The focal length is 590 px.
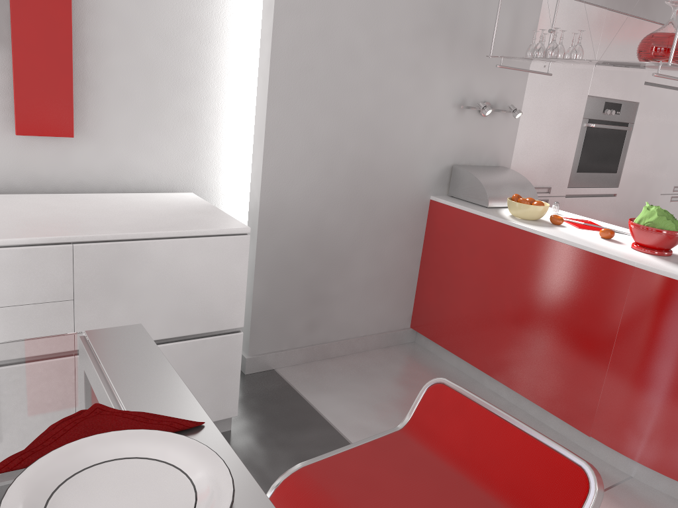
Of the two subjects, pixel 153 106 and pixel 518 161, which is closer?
pixel 153 106

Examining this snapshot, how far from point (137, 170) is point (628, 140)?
3332 mm

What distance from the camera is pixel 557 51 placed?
2.71 meters

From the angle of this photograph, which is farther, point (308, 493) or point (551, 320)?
point (551, 320)

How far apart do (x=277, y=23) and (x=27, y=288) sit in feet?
4.74

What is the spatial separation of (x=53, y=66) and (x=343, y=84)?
1.22 metres

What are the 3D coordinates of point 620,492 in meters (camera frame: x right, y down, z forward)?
(1.11, 0.94, 2.32)

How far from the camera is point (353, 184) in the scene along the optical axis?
9.60 ft

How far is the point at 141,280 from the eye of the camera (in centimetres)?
197

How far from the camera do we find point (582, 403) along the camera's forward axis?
99.7 inches

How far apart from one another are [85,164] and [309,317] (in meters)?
1.29

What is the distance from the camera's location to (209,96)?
2.61 m

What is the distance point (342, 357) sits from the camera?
125 inches

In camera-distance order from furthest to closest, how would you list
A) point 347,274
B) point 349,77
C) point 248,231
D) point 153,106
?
point 347,274 > point 349,77 > point 153,106 > point 248,231

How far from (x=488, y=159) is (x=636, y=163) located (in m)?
1.56

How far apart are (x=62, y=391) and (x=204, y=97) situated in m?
2.05

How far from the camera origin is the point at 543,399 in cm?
270

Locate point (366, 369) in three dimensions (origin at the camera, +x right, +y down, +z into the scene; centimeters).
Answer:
(14, 61, 308)

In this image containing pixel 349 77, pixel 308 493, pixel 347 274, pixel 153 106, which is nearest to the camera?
pixel 308 493

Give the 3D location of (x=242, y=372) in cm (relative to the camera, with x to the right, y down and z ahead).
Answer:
(-48, 58, 291)

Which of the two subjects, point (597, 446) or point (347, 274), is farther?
point (347, 274)

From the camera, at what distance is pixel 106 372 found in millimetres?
819

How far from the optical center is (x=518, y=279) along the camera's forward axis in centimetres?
278
